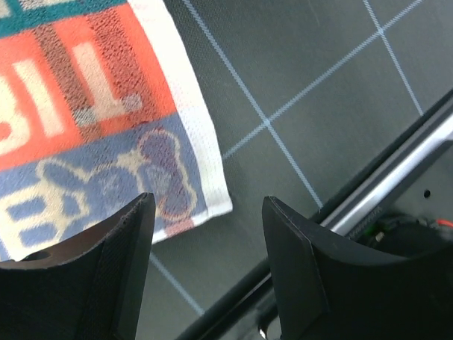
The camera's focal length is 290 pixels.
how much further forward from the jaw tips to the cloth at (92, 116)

Around 38 mm to go.

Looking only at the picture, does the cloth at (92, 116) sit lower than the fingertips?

No.

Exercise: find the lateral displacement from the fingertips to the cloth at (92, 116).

Should be 61 mm to the left.

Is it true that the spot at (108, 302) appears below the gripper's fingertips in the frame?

Yes.

